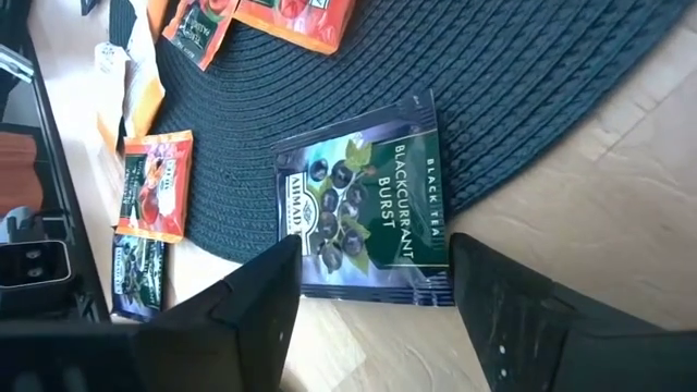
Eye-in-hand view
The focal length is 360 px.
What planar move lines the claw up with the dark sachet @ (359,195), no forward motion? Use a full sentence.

Aiming the tool tip at the dark sachet @ (359,195) without moving forward requires 7 millimetres to the left and 13 millimetres up.

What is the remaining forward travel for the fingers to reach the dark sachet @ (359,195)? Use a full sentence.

Depth-wise, along the approach, the dark sachet @ (359,195) lies in front of the fingers by 19 millimetres.

